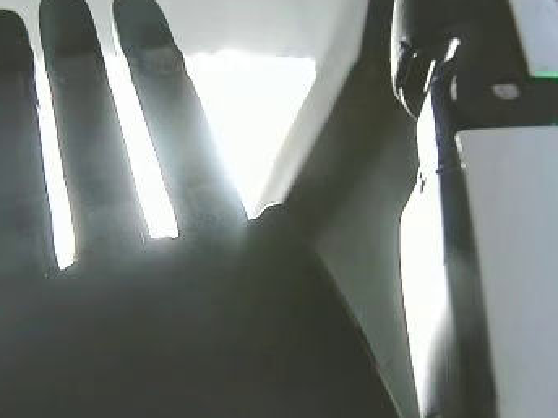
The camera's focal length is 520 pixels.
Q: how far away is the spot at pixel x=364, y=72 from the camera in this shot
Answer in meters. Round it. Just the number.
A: 0.63
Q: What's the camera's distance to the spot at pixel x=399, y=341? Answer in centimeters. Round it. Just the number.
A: 85
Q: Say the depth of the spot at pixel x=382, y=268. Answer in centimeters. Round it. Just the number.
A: 83
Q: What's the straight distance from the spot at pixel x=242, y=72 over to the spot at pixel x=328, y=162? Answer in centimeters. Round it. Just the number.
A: 29
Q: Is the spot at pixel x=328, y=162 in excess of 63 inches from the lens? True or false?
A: false
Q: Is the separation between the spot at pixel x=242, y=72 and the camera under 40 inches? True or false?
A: true
